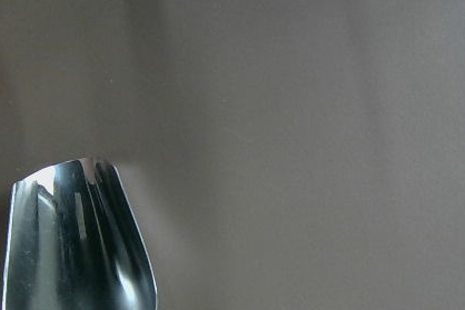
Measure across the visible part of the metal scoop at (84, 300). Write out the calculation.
Physical span ~ 9.6 cm
Opposite edges: (3, 296), (156, 305)
Span in the image = sqrt((156 - 3)**2 + (305 - 296)**2) = 153 px
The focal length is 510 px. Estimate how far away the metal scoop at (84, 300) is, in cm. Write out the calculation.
Distance = focal length * physical span / span in the image = 510 * 9.6 / 153 = 32.0 cm
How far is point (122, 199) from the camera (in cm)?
33.7
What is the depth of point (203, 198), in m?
0.36
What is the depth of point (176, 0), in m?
0.36
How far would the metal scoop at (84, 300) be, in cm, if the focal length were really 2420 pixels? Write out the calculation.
Distance = focal length * physical span / span in the image = 2420 * 9.6 / 153 = 151.8 cm
